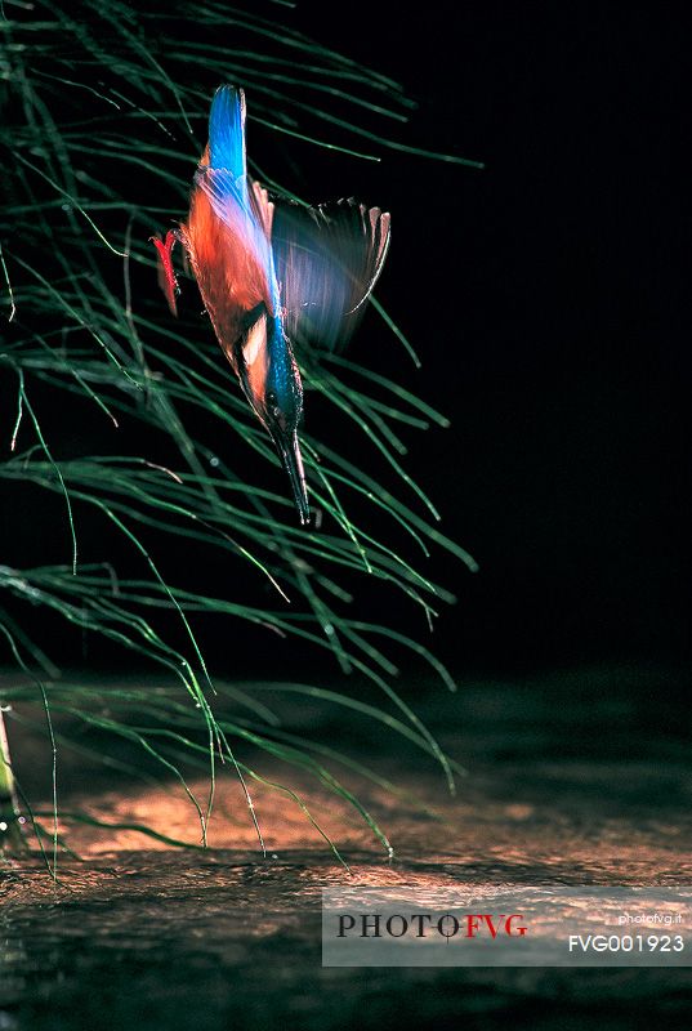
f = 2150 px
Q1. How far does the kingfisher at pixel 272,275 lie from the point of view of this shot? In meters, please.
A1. Depth: 0.794m.

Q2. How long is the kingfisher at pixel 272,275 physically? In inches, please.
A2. It's about 6.5in long.

